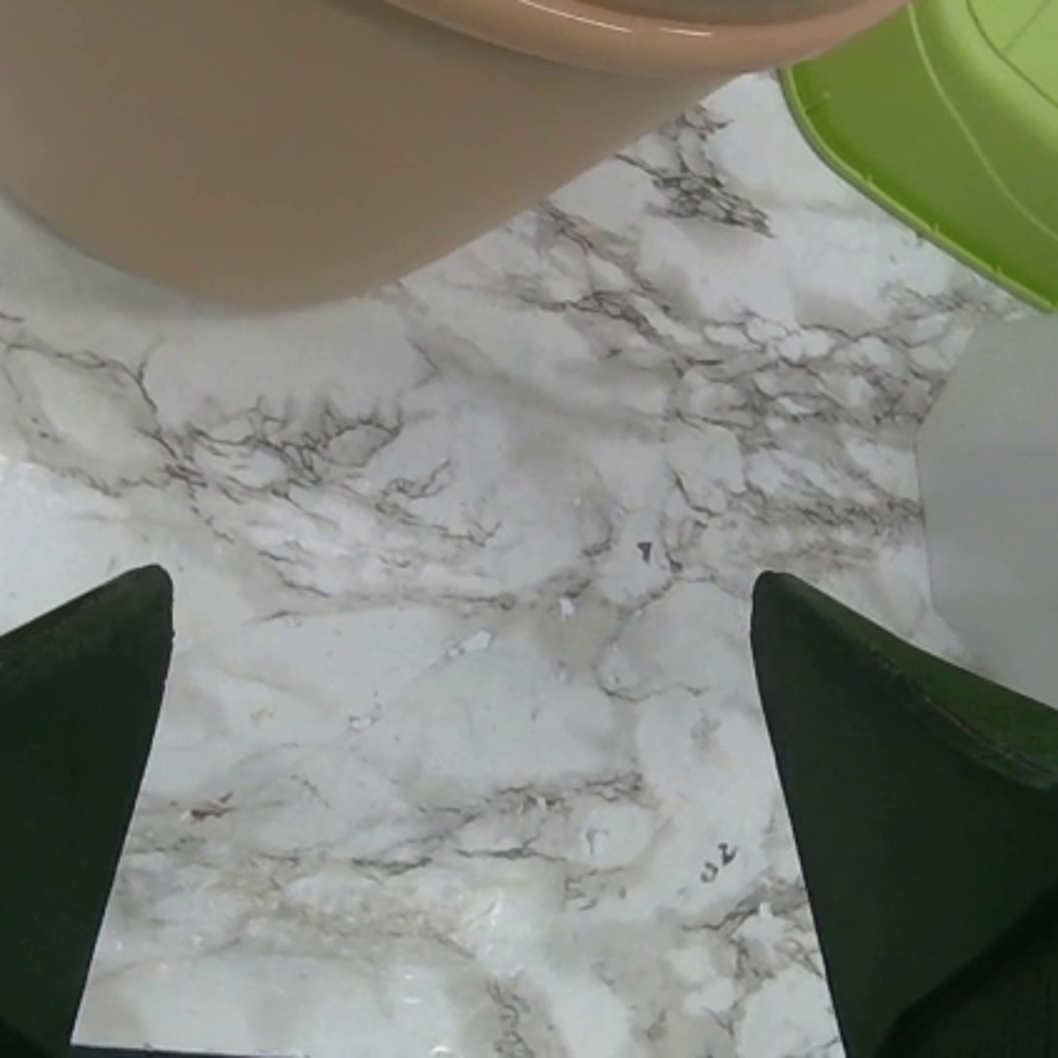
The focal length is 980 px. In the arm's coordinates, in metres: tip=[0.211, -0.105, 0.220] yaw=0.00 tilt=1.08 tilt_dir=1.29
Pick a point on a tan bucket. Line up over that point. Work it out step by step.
Tan bucket: pixel (271, 81)
Spot straight below the gripper: (203, 602)
Error right in the image ≈ -0.024 m (measured parallel to the ground, though from here the point appears right of the landing spot)
Error up in the image ≈ 0.092 m
Image right, in the arm's axes = (cos(yaw), sin(yaw)) = (cos(0.00), sin(0.00)) = (1.000, 0.000)
Image up, in the arm's axes = (-sin(yaw), cos(yaw)) = (0.000, 1.000)
Move = error right × image right + error up × image up = -0.024 × (1.000, 0.000) + 0.092 × (0.000, 1.000) = (-0.024, 0.092) m
Goal = tip + move = (0.211, -0.105) + (-0.024, 0.092) = (0.187, -0.013) m
Distance to move = √((-0.024)² + 0.092²) = 0.095 m
Lined up already (within 0.02 m)? 0.095 ≥ 0.02, so no
